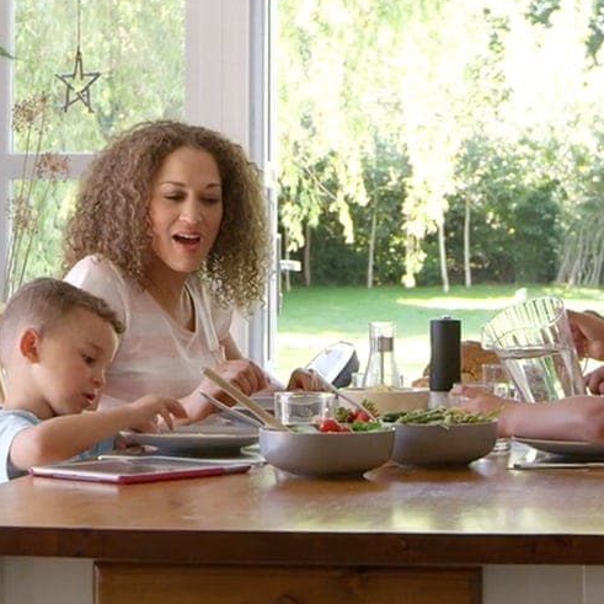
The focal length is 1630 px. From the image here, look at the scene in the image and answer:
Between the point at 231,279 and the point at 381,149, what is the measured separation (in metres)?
9.03

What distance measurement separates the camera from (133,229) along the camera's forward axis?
2879mm

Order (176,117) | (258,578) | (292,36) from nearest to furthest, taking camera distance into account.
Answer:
(258,578) < (176,117) < (292,36)

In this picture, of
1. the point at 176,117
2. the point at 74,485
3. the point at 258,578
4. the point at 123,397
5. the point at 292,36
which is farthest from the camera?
the point at 292,36

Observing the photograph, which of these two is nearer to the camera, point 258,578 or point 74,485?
point 258,578

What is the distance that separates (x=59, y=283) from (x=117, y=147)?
2.78 ft

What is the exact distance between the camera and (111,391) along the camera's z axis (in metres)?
2.79

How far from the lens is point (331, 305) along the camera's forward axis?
485 inches

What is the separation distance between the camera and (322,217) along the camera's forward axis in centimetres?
1226

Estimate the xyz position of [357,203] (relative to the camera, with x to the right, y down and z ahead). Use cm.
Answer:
(41, -73, 1206)

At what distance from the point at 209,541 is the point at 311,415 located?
45cm

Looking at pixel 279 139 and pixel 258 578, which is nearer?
pixel 258 578

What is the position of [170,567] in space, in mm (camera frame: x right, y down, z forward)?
(-115, 233, 1441)

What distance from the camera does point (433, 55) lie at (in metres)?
11.4

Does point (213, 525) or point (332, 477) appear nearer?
point (213, 525)

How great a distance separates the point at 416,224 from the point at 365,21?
1744 millimetres

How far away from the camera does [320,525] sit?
4.70 feet

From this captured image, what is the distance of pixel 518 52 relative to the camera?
11313 mm

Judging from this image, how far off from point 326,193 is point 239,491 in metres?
10.2

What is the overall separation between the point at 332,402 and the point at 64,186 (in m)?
2.88

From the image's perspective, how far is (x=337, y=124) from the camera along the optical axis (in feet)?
37.9

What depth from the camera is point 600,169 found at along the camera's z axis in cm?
1123

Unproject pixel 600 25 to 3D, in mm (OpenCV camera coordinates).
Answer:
(2046, -1895, 11045)
